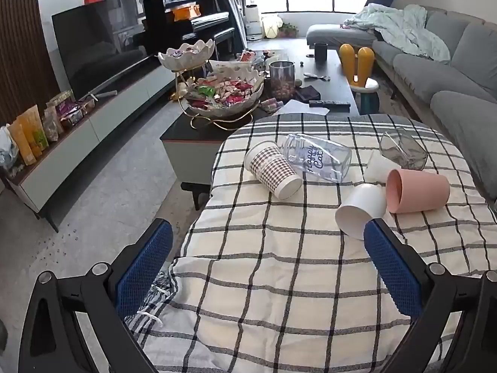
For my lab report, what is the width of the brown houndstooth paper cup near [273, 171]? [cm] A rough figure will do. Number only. 6
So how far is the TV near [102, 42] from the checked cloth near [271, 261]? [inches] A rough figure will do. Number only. 82
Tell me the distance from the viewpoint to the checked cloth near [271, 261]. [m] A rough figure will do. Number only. 0.30
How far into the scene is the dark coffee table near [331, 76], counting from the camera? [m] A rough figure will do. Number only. 1.11
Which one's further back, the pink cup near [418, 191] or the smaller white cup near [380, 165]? smaller white cup
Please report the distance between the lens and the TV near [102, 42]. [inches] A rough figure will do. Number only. 55
